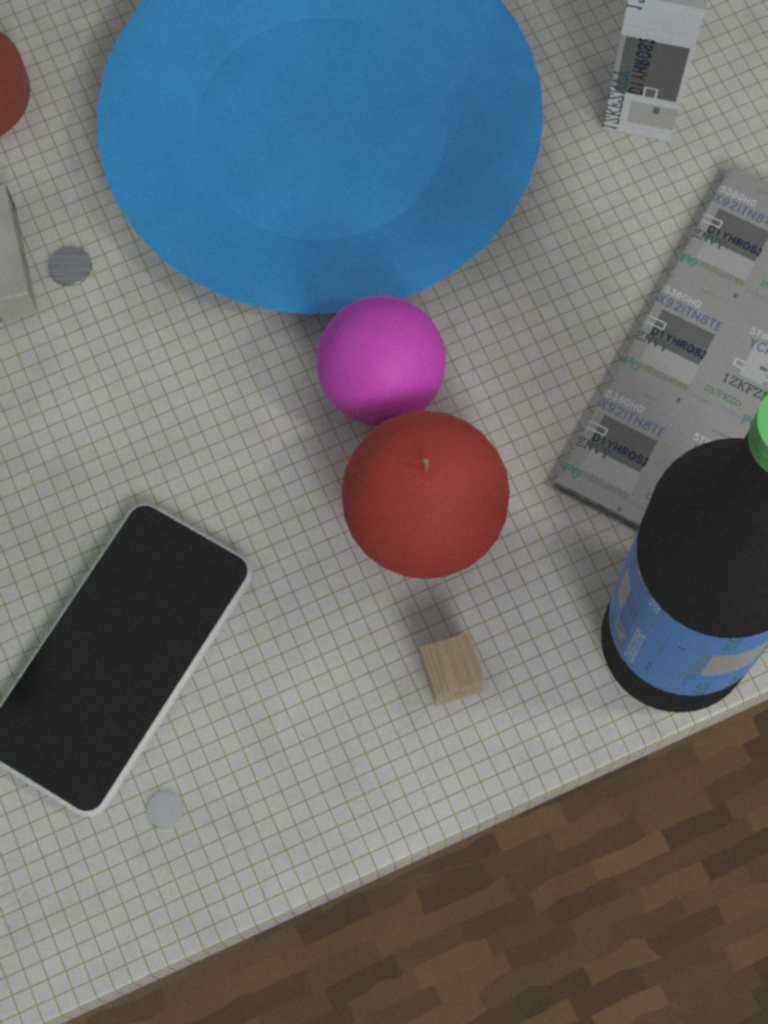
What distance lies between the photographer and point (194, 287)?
0.951 meters

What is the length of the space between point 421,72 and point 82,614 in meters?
0.361

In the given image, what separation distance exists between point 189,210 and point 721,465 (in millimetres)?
399

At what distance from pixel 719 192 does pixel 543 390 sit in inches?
5.86

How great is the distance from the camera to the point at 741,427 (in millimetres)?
909

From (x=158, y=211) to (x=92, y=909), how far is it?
1.214ft

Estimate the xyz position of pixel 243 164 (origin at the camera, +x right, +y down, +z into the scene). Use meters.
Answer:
(-0.078, -0.193, 0.969)

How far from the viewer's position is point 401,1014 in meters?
1.644

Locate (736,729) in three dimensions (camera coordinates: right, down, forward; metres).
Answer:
(0.348, 0.214, 1.724)

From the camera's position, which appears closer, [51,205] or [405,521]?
[405,521]

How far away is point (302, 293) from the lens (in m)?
0.929

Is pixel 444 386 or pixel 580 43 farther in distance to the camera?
pixel 580 43

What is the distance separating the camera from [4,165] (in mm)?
976

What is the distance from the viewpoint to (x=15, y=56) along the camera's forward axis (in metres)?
0.976

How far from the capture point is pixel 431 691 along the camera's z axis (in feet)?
2.859

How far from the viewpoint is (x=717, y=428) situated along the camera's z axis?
0.909 metres

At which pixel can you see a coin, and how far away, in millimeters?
(165, 809), 859 millimeters

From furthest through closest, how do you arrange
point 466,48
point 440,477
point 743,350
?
1. point 466,48
2. point 743,350
3. point 440,477
